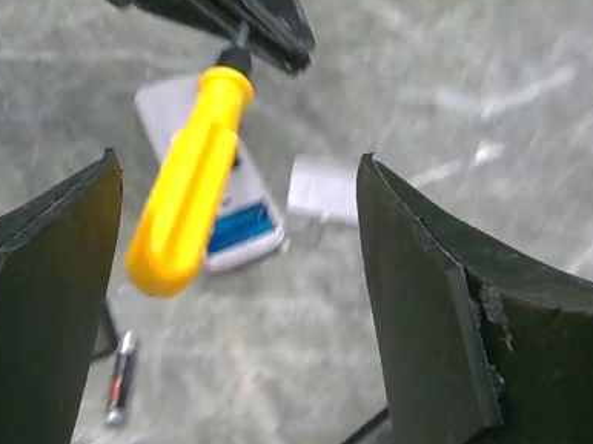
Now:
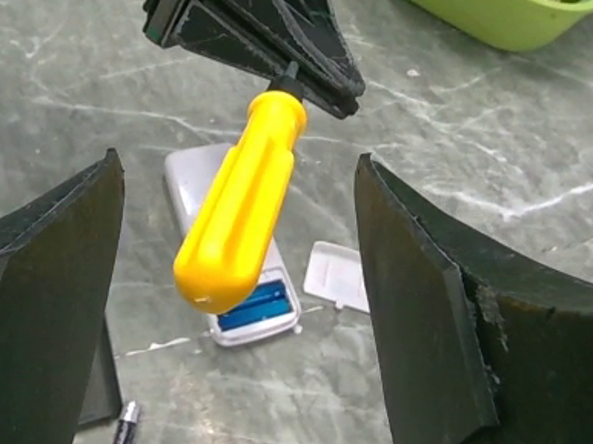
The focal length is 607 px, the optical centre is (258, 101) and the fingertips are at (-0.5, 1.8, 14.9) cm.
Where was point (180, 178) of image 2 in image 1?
[151, 113]
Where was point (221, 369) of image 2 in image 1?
[213, 293]
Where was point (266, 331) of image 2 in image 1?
[253, 253]
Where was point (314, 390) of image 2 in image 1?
[305, 302]
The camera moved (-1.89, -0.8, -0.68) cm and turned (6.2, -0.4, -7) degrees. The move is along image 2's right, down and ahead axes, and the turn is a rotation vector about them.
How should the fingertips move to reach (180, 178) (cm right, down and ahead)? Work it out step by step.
In image 1: (151, 113)
Lens distortion: small
Corrected for the turn = (151, 113) rotated by (-6.2, 0.4, 7) degrees = (150, 166)
Disparity in x = 150 − 180 = -30 px
Pixels from centre = 150 − 258 = -108 px
Depth = (focal length × move right − pixels from centre × move ahead) ÷ disparity = (607 × (-1.89) − (-108) × (-0.68)) ÷ (-30) = (-1147.23 − 73.44) ÷ (-30) = -1220.67 ÷ (-30) = 40.7 cm
Right of the camera = (x − centre x) × depth ÷ focal length = (180 − 258) × 40.7 ÷ 607 = -5.2 cm
Down from the camera = (y − centre y) × depth ÷ focal length = (178 − 101) × 40.7 ÷ 607 = 5.2 cm
From the fingertips = (right, down, depth) − fingertips = (-5.2, 5.2, 40.7) − (-0.5, 1.8, 14.9) = (-4.7, 3.4, 25.8) cm
Between the fingers? no
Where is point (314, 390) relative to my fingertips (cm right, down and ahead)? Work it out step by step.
In image 1: (305, 302)
Lens distortion: small
Corrected for the turn = (305, 302) rotated by (-6.2, 0.4, 7) degrees = (281, 383)
Disparity in x = 281 − 314 = -33 px
Pixels from centre = 281 − 258 = 23 px
Depth = (focal length × move right − pixels from centre × move ahead) ÷ disparity = (607 × (-1.89) − 23 × (-0.68)) ÷ (-33) = (-1147.23 − (-15.64)) ÷ (-33) = -1131.59 ÷ (-33) = 34.3 cm
Right of the camera ≈ 3.1 cm
Down from the camera ≈ 16.5 cm
From the fingertips = (right, down, depth) − fingertips = (3.1, 16.5, 34.3) − (-0.5, 1.8, 14.9) = (3.6, 14.7, 19.4) cm
Between the fingers? no
